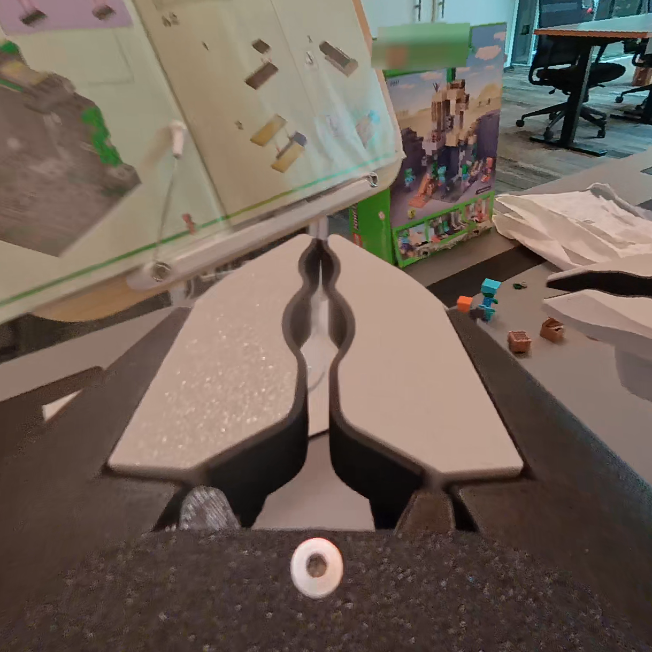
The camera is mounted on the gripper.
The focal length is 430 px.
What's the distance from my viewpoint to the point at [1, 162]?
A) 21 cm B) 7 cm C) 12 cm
A)
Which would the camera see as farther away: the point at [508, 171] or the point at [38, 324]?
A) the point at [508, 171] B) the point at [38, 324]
A)
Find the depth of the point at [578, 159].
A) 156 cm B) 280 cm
B)
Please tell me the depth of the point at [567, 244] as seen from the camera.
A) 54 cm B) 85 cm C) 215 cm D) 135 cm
A)
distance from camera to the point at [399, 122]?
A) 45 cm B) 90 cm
A)
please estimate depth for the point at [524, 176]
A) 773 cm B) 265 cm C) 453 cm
B)
